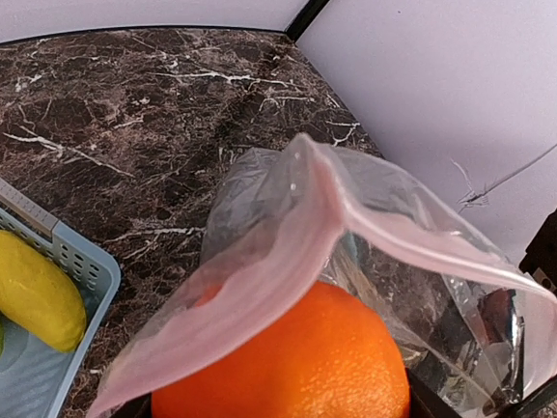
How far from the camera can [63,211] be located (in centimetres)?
28.7

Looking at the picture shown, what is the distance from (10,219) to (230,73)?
0.429 m

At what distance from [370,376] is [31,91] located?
0.455 metres

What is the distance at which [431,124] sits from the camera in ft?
2.176

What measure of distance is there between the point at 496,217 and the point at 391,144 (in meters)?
0.299

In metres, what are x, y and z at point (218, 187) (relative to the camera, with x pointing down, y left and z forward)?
(-0.027, 0.075, 0.411)

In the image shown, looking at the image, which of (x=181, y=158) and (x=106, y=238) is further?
(x=181, y=158)

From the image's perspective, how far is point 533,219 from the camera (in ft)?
1.834

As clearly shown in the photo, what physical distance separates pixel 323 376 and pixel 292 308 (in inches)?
0.71

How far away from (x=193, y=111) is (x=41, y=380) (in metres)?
0.383

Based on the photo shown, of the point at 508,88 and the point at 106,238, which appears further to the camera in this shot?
the point at 508,88

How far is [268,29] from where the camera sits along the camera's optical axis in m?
0.736

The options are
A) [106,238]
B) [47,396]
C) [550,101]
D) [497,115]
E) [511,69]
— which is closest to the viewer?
[47,396]

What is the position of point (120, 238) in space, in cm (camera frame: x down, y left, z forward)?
(3.0, 16.1, 31.0)

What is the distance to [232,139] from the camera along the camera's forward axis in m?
0.464

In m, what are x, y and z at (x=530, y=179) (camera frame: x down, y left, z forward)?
(-0.064, -0.518, 0.544)

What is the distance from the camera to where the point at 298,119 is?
580mm

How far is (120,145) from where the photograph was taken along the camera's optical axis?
0.359 m

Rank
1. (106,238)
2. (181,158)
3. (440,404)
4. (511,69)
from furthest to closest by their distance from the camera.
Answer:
(511,69) > (181,158) > (106,238) > (440,404)

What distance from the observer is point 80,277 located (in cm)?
24.4

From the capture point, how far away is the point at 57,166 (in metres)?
0.302

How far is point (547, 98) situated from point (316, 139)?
47.9cm

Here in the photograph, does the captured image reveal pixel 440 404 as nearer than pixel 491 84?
Yes
